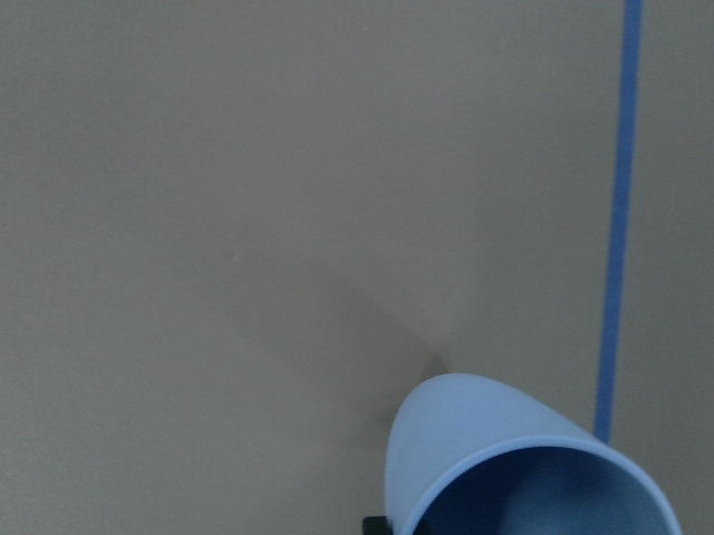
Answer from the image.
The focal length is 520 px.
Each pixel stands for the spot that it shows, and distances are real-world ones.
Find the distance between the point at (x=318, y=363) and the point at (x=404, y=478). Answer in a sentence.

From the point at (x=318, y=363) to the point at (x=404, y=478) it is 8.5 cm.

How far is the point at (x=362, y=151) from where the picture was taken? Answer in a sentence.

The point at (x=362, y=151) appears at a camera distance of 24.4 cm.

Compute the depth of the point at (x=406, y=509) in camera coordinates. Answer in a sentence.

From where the picture was taken, the point at (x=406, y=509) is about 15.5 cm away.

Tell me how far into the scene the point at (x=318, y=363) sits, measured from the camera. Answer in a sentence.

The distance from the camera to the point at (x=318, y=363) is 24.9 cm.

What is the depth value of the point at (x=599, y=55)? Answer in a sentence.

The estimated depth of the point at (x=599, y=55) from the camera is 26.1 cm.

